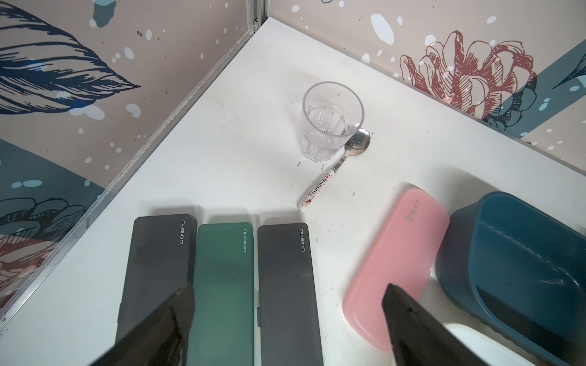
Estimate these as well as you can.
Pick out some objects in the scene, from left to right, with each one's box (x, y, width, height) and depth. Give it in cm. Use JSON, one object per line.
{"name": "black rectangular case", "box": [116, 214, 81, 127], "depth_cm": 24.0}
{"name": "green rectangular case", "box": [186, 223, 69, 143], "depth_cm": 22.5}
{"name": "black rectangular case", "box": [257, 223, 66, 143], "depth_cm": 23.4}
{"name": "metal spoon", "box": [298, 128, 73, 83], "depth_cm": 34.0}
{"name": "pink plastic case", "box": [343, 188, 106, 164], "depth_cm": 29.0}
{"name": "white plastic container", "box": [444, 323, 90, 43], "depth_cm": 23.1}

